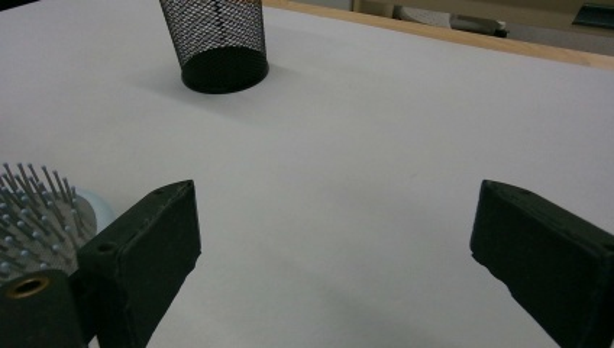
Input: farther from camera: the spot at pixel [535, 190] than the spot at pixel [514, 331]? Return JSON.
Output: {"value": true}
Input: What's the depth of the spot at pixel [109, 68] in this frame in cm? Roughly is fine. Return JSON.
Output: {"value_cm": 31}
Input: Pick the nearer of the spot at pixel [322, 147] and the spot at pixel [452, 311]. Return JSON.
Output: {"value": "spot at pixel [452, 311]"}
